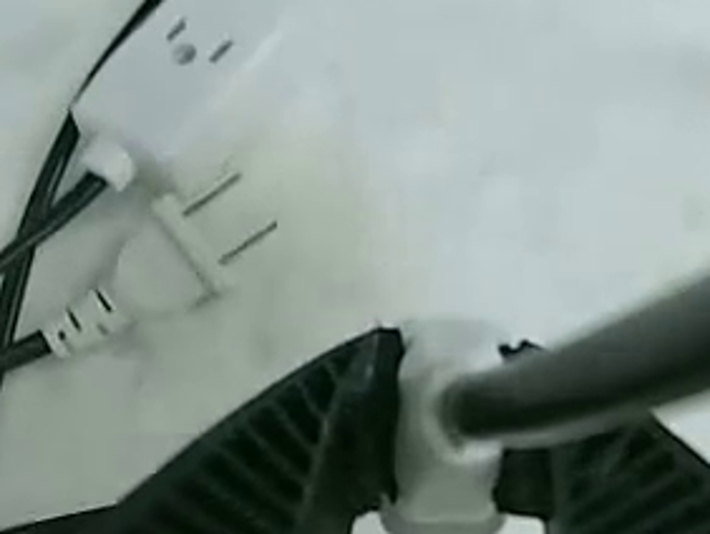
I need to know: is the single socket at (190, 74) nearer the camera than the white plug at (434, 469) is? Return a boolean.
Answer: false
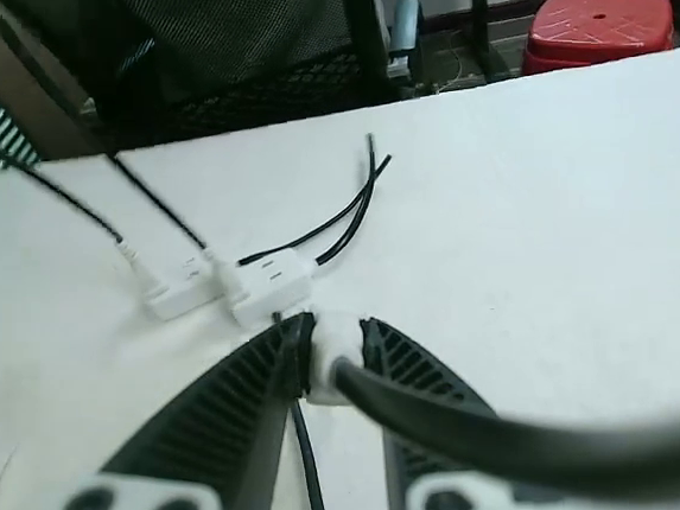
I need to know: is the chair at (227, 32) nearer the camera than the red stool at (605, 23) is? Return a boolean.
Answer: true
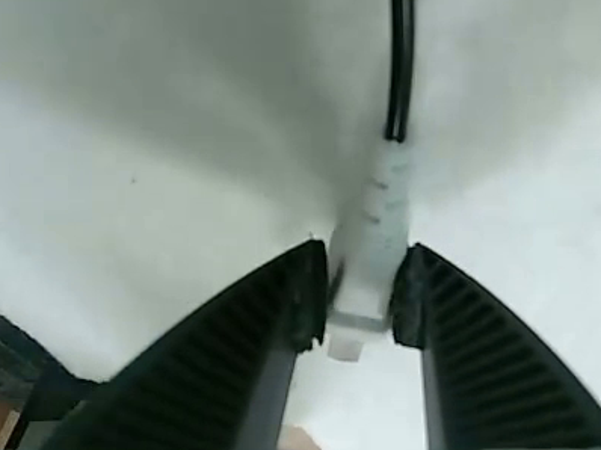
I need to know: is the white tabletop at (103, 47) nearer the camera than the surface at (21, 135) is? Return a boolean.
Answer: true
